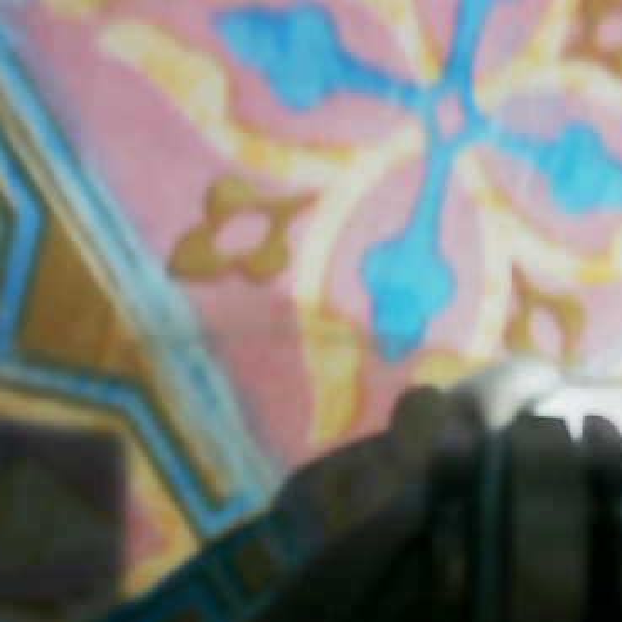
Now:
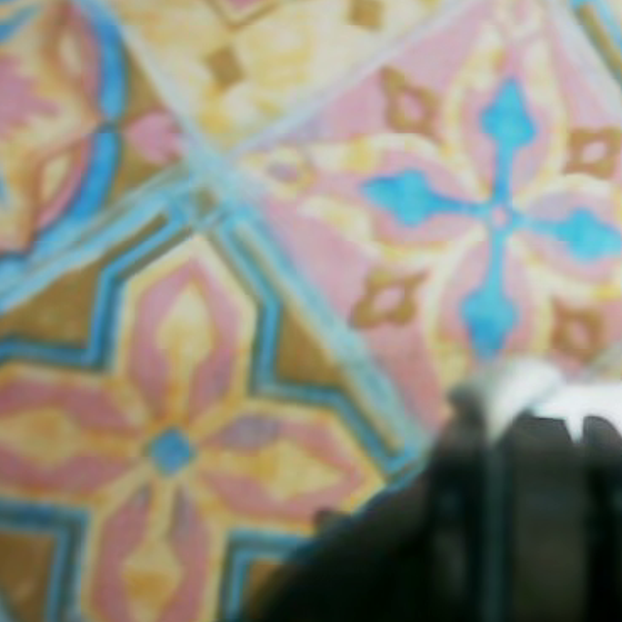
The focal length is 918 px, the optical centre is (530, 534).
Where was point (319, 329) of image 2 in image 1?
[113, 271]
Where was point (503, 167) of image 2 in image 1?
[467, 29]
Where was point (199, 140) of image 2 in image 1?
out of view
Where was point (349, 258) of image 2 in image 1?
[182, 149]
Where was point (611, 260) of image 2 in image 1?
[613, 218]
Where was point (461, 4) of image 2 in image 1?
out of view
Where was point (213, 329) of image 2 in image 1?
out of view
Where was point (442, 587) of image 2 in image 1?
on the gripper
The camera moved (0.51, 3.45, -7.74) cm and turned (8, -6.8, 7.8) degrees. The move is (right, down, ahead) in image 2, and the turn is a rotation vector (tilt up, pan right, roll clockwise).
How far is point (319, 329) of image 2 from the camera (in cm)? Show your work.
In image 1: (113, 271)
Lens distortion: small
Without the rotation = (113, 271) rotated by (-8, 6.8, -7.8) degrees = (226, 461)
Parallax in y = 461 - 329 = 132 px
Pixels from centre = 461 - 534 = -73 px
Depth = (focal length * move down - pixels from centre * move ahead) / parallax = (918 * 3.45 - (-73) * (-7.74)) / 132 = (3167.1 - 565.02) / 132 = 2602.08 / 132 = 19.7 cm
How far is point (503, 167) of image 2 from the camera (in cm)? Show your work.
In image 1: (467, 29)
Lens distortion: small
Without the rotation = (467, 29) rotated by (-8, 6.8, -7.8) degrees = (521, 192)
Parallax in y = 192 - 167 = 25 px
Pixels from centre = 192 - 534 = -342 px
Depth = (focal length * move down - pixels from centre * move ahead) / parallax = (918 * 3.45 - (-342) * (-7.74)) / 25 = (3167.1 - 2647.08) / 25 = 520.02 / 25 = 20.8 cm
